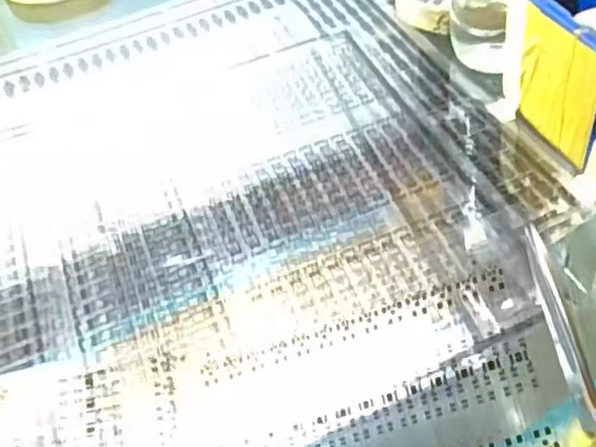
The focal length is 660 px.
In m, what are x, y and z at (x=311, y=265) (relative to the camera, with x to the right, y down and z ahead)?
(0.008, 0.023, 0.363)

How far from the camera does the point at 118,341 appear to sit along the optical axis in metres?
0.350

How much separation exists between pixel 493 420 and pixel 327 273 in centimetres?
11.8

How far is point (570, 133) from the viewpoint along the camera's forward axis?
37.4cm

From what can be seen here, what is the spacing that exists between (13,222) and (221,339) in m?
0.163

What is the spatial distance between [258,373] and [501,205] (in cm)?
16.7

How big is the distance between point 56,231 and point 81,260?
3.2 centimetres

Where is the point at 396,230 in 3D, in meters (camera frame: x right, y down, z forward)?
(0.056, 0.004, 0.370)

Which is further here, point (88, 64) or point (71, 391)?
point (88, 64)

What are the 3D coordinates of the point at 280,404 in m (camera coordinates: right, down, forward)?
(-0.007, 0.081, 0.299)

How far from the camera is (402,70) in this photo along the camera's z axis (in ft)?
1.554

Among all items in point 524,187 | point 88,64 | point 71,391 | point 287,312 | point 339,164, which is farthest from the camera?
point 88,64

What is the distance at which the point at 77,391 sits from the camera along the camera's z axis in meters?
0.307

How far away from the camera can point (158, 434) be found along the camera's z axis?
292mm

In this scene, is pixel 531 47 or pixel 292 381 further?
pixel 531 47

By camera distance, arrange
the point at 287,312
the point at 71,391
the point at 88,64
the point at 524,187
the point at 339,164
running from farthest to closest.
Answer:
the point at 88,64 > the point at 339,164 > the point at 524,187 > the point at 287,312 > the point at 71,391

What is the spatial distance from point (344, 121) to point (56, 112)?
20.5 centimetres

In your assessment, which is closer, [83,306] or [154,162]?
[83,306]

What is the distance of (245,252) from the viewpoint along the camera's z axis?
14.87 inches

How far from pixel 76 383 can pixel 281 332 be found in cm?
9.3

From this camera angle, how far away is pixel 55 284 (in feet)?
1.253

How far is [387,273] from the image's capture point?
35.0 cm

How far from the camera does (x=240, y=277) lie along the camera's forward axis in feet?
1.200
